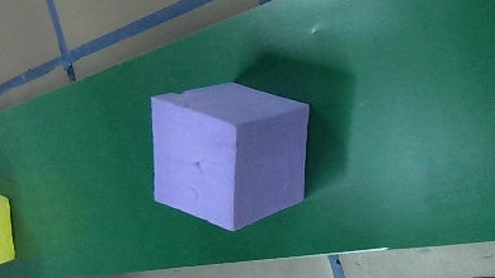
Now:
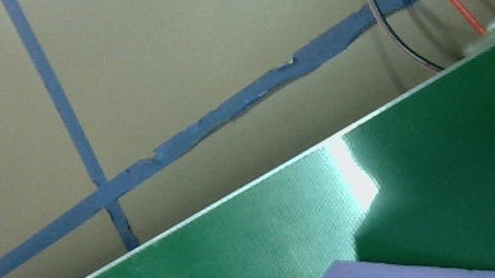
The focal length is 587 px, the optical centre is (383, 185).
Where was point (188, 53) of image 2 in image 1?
out of view
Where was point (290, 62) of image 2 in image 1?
out of view
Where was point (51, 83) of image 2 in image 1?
out of view
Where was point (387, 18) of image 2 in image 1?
out of view
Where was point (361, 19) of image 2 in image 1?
out of view
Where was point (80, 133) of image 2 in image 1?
out of view
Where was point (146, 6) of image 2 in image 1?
out of view
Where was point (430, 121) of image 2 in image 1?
out of view
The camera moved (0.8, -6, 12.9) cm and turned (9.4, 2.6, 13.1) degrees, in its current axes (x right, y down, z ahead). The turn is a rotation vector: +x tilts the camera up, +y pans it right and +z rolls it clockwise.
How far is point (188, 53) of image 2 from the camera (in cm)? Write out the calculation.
Match in image 1: out of view, so can't triangulate
Estimated depth ≈ 25.6 cm
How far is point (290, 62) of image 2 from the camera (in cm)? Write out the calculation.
Match in image 1: out of view, so can't triangulate
Estimated depth ≈ 23.6 cm
